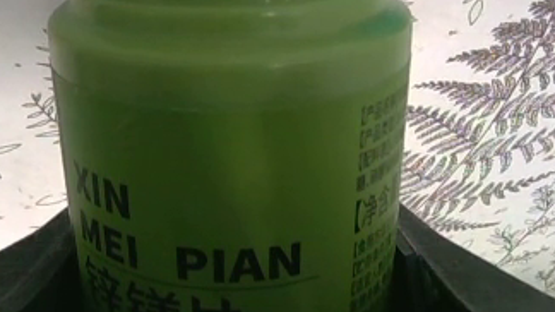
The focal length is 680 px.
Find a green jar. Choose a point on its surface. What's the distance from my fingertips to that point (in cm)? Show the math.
Where the fingertips would meet: at (239, 185), depth ≈ 14.9 cm
Green jar: at (232, 31), depth ≈ 7.3 cm
Forward = object depth - fingertip depth = 7.3 - 14.9 = -7.6 cm
Right of the fingertips ≈ 0.0 cm
Down from the fingertips ≈ -2.6 cm
Distance = sqrt(forward^2 + right^2 + down^2) = sqrt((-7.6)^2 + 0.0^2 + (-2.6)^2) = 8.0 cm
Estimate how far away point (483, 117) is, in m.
0.219
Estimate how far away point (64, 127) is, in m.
0.086
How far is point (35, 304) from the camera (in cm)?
7.7
